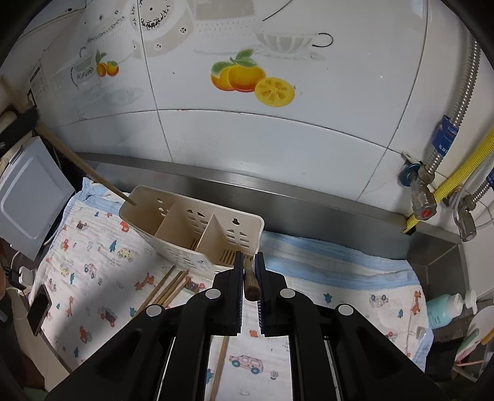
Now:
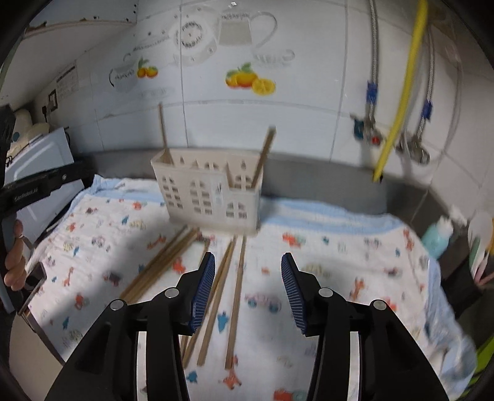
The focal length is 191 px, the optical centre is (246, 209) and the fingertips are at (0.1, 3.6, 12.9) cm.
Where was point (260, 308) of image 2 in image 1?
[243, 368]
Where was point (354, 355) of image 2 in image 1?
out of view
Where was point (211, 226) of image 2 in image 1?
[200, 275]
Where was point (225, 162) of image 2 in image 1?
[212, 215]
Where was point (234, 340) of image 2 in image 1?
[216, 392]
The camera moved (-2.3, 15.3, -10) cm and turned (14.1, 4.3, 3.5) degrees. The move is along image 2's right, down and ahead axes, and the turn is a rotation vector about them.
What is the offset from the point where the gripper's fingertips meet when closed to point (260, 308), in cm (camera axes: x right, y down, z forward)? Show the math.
In image 1: (243, 368)
Lens distortion: too large to triangulate
Depth ≈ 25.4 cm
Right of the camera ≈ 2.1 cm
Down from the camera ≈ 14.6 cm
Offset = (right, down, depth) - fingertips = (2.1, 14.6, 25.4) - (0.1, 3.6, 12.9) = (2.0, 11.0, 12.5) cm
Would closing now pinch that exact spot? no
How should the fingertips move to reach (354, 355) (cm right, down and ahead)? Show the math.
In image 1: out of view, so can't triangulate
Depth ≈ 18.0 cm
Right of the camera ≈ 15.6 cm
Down from the camera ≈ 21.1 cm
Offset = (right, down, depth) - fingertips = (15.6, 21.1, 18.0) - (0.1, 3.6, 12.9) = (15.5, 17.5, 5.1) cm
Would closing now pinch that exact spot? no
